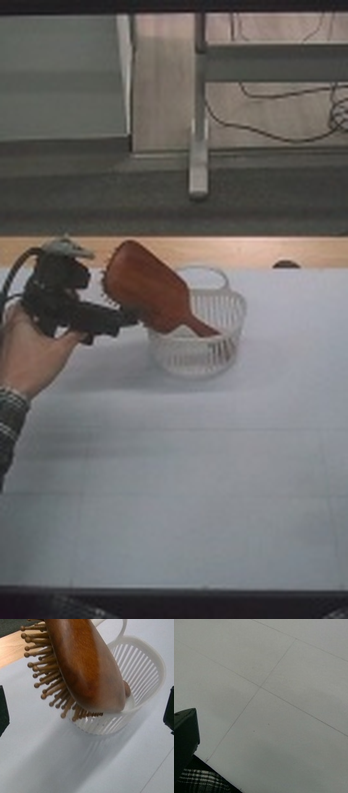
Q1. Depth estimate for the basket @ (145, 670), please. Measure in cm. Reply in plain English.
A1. It's roughly 24.0 cm from the lens.

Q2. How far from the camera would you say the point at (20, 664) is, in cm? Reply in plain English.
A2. Around 28.9 cm.

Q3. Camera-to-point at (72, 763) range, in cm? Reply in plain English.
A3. Somewhere near 22.0 cm.

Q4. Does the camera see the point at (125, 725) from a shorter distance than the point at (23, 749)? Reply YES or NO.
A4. NO.

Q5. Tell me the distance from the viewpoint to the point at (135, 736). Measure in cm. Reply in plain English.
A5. The point at (135, 736) sits about 25.8 cm away.

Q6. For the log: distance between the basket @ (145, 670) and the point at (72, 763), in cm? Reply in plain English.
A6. Best guess: 17.2 cm.

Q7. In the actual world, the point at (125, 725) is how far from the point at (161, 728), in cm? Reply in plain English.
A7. Estimated: 6.5 cm.

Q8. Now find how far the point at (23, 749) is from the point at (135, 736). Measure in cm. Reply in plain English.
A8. Looks like 17.2 cm.

